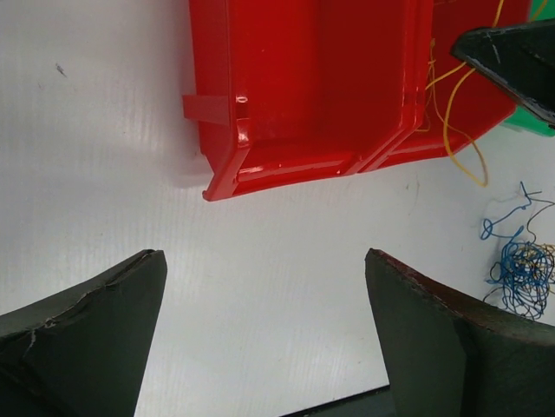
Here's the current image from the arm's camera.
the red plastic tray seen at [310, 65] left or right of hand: Right
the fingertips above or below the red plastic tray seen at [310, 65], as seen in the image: Below
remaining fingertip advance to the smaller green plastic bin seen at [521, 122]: 9.1 inches
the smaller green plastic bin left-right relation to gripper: Right
